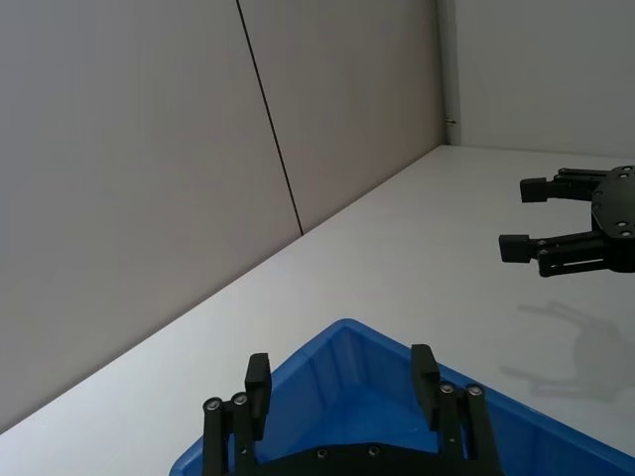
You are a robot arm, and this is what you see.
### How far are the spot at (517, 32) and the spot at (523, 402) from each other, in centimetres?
61.9 centimetres

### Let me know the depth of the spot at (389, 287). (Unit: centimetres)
47.7 centimetres

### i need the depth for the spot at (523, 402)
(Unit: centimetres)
31.1 centimetres

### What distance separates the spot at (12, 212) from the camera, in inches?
14.4 inches

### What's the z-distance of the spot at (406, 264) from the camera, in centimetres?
51.1 centimetres

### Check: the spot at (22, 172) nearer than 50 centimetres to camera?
yes

